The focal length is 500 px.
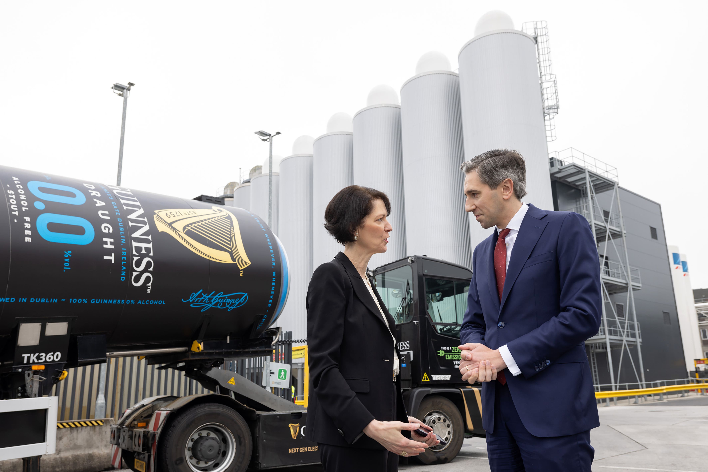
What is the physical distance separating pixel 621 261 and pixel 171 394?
24.8 metres

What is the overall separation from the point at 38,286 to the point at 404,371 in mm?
5263

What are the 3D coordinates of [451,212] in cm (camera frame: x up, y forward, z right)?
(111, 2367, 466)

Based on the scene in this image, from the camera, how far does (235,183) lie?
49375 millimetres

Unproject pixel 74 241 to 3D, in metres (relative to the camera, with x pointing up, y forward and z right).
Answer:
(-0.06, 4.88, -2.76)

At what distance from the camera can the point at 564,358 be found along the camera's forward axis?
224 centimetres

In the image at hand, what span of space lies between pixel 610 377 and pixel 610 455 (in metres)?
19.7

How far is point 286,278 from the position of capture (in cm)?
661

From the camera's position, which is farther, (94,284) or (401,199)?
(401,199)

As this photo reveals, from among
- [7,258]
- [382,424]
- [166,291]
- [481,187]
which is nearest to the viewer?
[382,424]

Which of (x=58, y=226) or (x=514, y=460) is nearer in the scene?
(x=514, y=460)

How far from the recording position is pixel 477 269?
2.78 meters

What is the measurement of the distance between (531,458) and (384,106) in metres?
27.0

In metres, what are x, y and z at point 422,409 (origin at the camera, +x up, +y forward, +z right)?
(-2.72, 7.79, 1.07)

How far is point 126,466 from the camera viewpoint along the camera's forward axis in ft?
23.9

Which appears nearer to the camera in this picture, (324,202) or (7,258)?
(7,258)

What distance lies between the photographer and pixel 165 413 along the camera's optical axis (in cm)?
578

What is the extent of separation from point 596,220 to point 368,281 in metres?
27.1

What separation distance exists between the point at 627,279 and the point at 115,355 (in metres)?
27.3

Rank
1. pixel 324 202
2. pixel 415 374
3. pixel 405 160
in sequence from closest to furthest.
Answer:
pixel 415 374 < pixel 405 160 < pixel 324 202

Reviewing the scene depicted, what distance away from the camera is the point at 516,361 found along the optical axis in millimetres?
2205

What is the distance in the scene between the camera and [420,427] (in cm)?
218

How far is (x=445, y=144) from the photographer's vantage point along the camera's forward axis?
2444 cm
